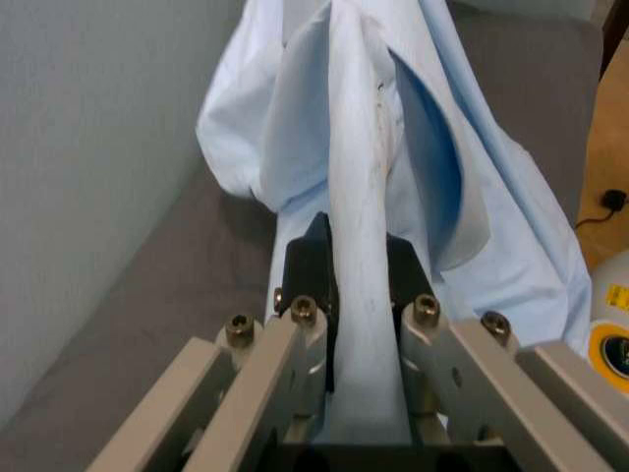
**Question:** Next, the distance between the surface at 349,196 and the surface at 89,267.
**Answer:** Around 53.3 centimeters

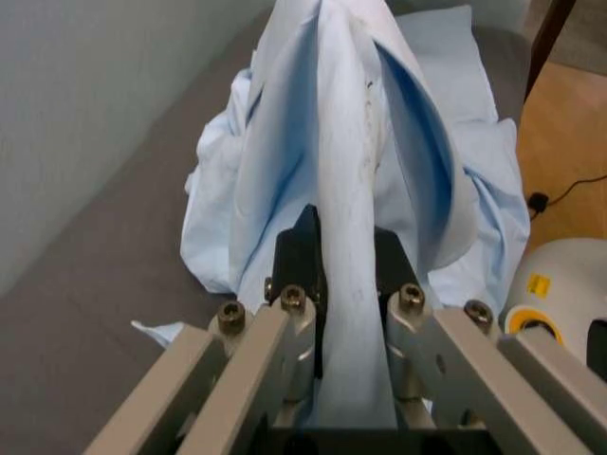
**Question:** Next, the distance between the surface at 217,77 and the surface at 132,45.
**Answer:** Around 18.0 centimeters

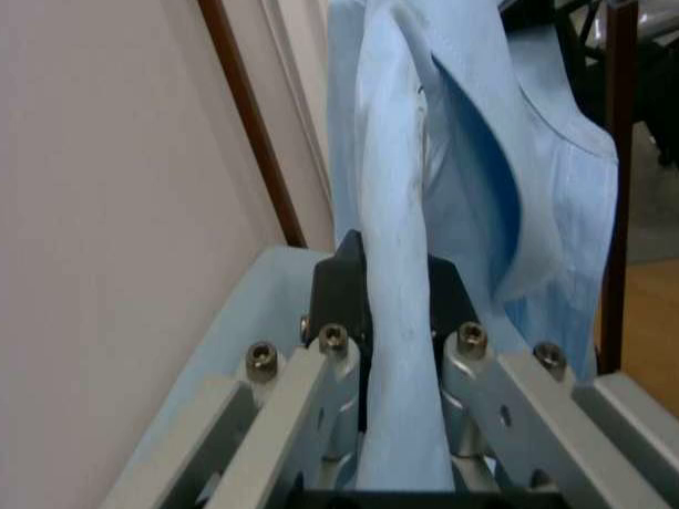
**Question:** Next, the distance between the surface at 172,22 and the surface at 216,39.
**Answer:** Around 12.6 centimeters

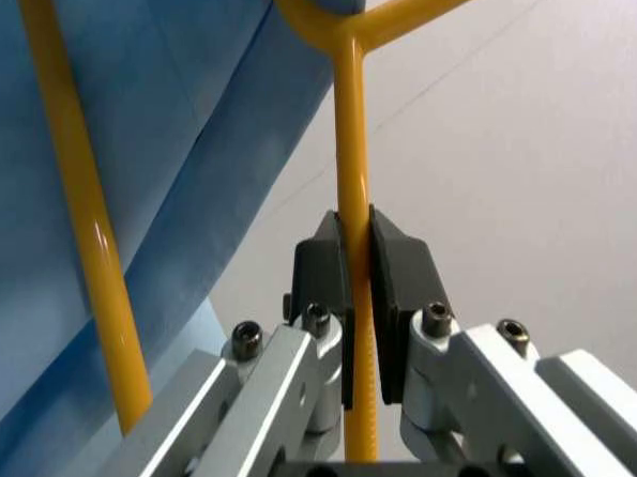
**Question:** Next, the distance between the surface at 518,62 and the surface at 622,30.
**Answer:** Around 19.6 centimeters

